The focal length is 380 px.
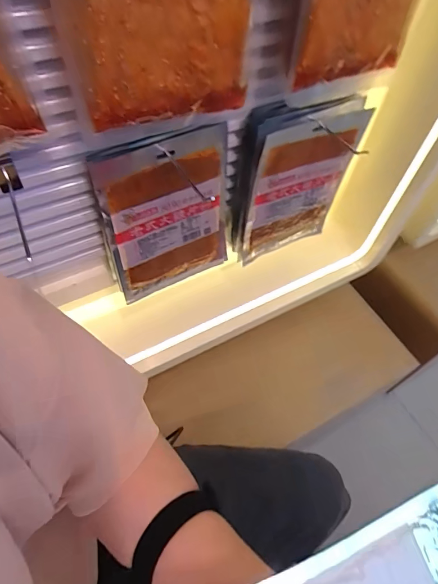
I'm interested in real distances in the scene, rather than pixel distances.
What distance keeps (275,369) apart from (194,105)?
489mm

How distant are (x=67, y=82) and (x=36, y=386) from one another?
11.62 inches

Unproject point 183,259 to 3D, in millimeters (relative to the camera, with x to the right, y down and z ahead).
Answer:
(-55, -49, 588)

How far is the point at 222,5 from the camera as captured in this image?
0.979 feet

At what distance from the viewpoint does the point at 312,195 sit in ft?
1.960

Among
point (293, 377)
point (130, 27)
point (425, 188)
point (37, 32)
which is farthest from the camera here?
point (293, 377)

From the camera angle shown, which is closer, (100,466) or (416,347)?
(100,466)

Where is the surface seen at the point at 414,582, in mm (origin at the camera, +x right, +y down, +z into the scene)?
(135, 200, 274)

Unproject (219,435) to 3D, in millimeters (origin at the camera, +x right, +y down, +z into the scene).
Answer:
(0, 246, 666)

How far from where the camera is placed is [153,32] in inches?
11.54

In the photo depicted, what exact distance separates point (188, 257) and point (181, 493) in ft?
1.137

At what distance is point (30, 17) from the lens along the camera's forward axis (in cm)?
30.3

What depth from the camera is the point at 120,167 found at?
418 millimetres

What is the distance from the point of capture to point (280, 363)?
708mm

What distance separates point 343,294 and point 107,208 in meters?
0.504

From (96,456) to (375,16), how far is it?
479mm

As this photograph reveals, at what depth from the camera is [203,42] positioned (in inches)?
12.47

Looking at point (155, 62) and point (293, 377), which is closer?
point (155, 62)

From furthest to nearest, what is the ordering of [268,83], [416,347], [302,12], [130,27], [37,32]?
[416,347], [268,83], [302,12], [37,32], [130,27]

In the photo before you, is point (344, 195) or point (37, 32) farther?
point (344, 195)

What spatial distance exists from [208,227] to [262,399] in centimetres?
32.8

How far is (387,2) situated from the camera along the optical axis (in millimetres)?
371

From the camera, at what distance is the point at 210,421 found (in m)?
0.670
